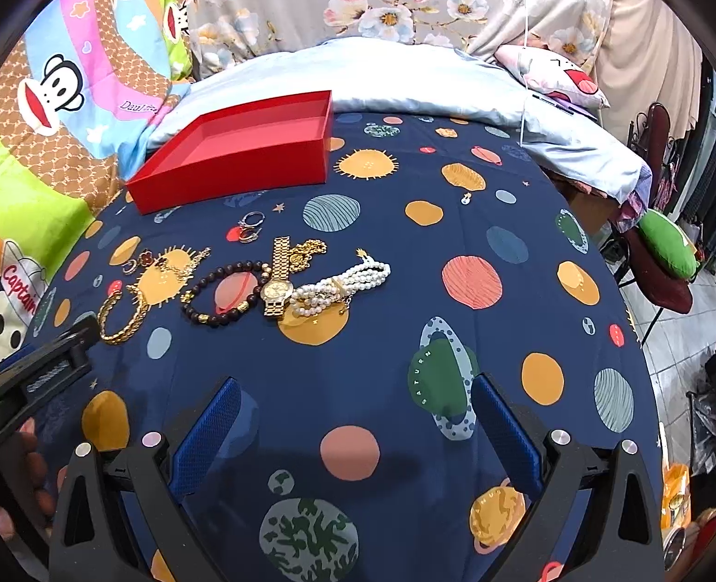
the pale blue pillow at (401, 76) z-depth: 53.3 centimetres
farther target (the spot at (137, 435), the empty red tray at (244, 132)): the empty red tray at (244, 132)
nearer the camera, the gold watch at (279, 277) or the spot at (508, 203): the gold watch at (279, 277)
